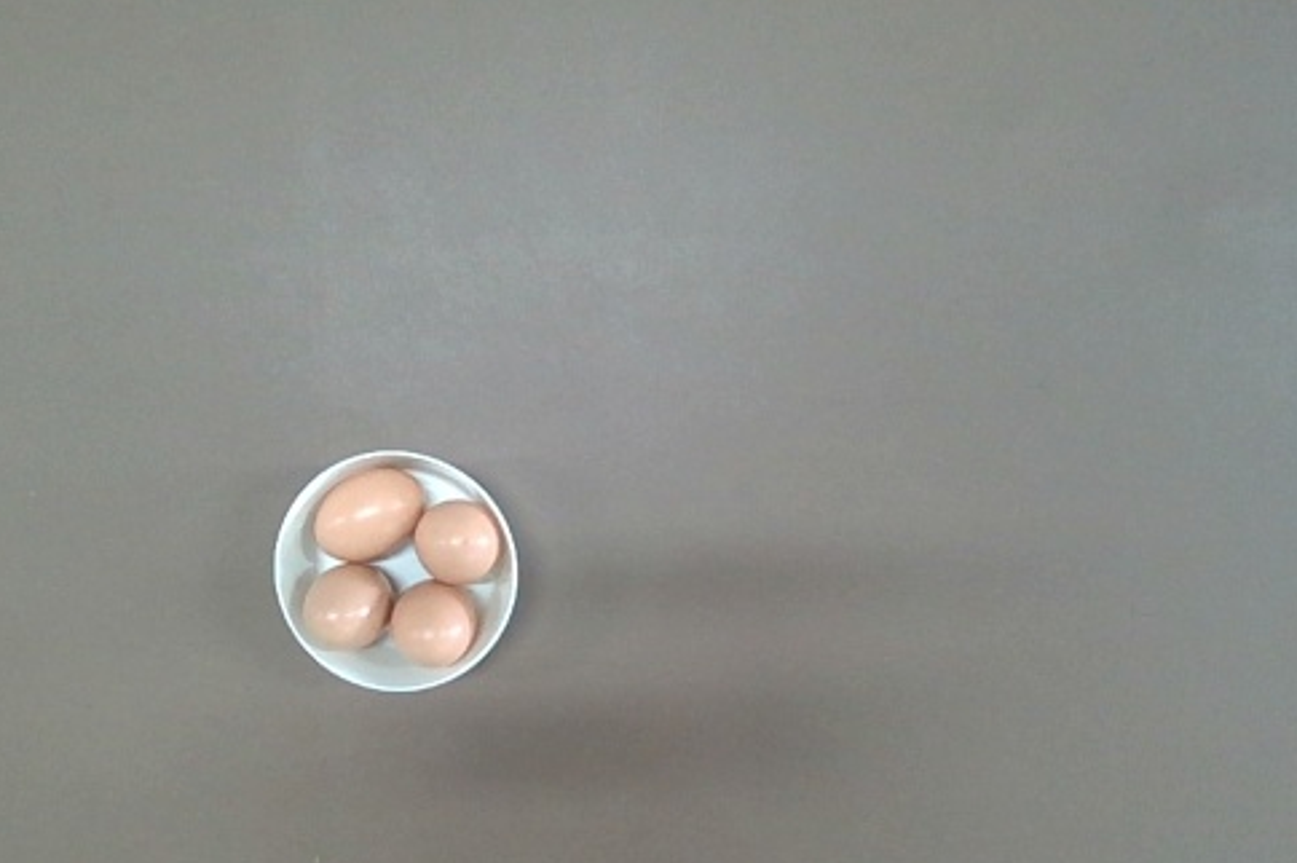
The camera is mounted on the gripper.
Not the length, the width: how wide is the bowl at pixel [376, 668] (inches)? Around 4.7 in, I'd say.
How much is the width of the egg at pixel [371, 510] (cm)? Just about 5.8 cm.
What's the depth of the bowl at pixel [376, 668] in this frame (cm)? 52.1 cm, roughly.
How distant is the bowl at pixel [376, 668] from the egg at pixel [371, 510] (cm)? About 8.0 cm apart.
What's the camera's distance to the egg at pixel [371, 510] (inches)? Roughly 19.9 in.
